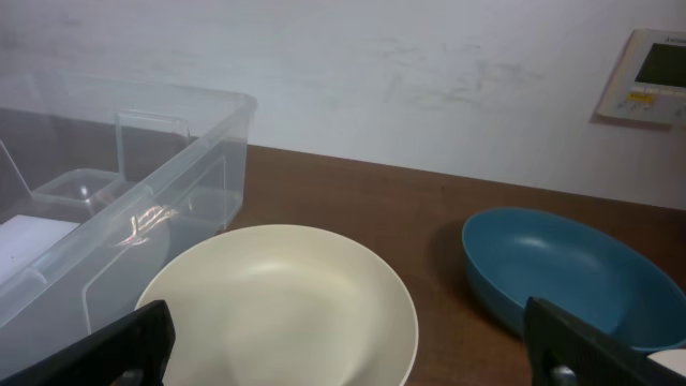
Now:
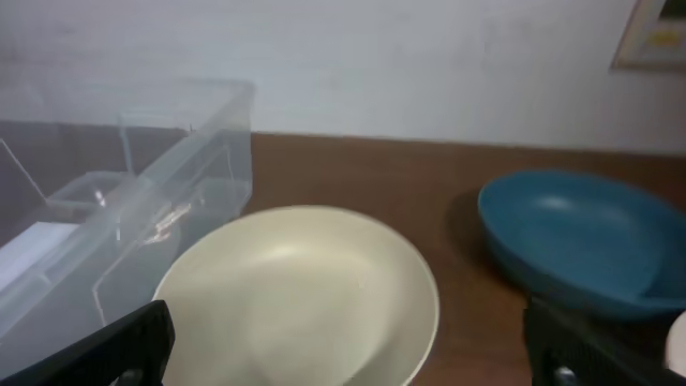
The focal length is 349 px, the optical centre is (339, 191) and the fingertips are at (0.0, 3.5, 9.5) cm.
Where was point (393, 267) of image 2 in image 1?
[376, 291]
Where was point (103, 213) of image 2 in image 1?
[101, 216]
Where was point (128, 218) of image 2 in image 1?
[124, 222]
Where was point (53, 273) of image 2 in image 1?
[49, 273]
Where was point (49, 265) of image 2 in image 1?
[47, 264]
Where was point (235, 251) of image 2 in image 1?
[223, 262]
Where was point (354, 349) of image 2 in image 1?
[333, 366]
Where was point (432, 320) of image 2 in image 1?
[412, 345]
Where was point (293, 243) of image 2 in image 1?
[281, 260]
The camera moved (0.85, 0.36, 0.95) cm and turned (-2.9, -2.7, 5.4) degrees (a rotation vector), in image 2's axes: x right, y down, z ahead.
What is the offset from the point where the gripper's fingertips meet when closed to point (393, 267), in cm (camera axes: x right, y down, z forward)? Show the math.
Match in image 1: (376, 291)
Lens distortion: small
Without the rotation = (376, 291) rotated by (2.9, 2.7, -5.4) degrees = (401, 268)
Parallax in x = 401 − 393 = 8 px, too small to triangulate
Depth by eye ≈ 29.8 cm
Right of the camera = (x − centre x) × depth ÷ focal length = (393 − 339) × 29.8 ÷ 349 = 4.6 cm
Down from the camera = (y − centre y) × depth ÷ focal length = (267 − 191) × 29.8 ÷ 349 = 6.5 cm
From the fingertips = (right, down, depth) − fingertips = (4.6, 6.5, 29.8) − (0.0, 3.5, 9.5) = (4.6, 3.0, 20.3) cm
Between the fingers? no
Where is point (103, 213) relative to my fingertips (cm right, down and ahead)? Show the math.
Match in image 1: (101, 216)
Lens distortion: small
Without the rotation = (101, 216) rotated by (2.9, 2.7, -5.4) degrees = (128, 219)
Parallax in x = 128 − 103 = 25 px
Pixels from centre = 128 − 339 = -211 px
Depth = (focal length × move right − pixels from centre × move ahead) ÷ parallax = (349 × 0.85 − (-211) × 0.95) ÷ 25 = (296.65 − (-200.45)) ÷ 25 = 497.1 ÷ 25 = 19.9 cm
Right of the camera ≈ -13.6 cm
Down from the camera ≈ 1.3 cm
From the fingertips = (right, down, depth) − fingertips = (-13.6, 1.3, 19.9) − (0.0, 3.5, 9.5) = (-13.6, -2.2, 10.4) cm
Between the fingers? no
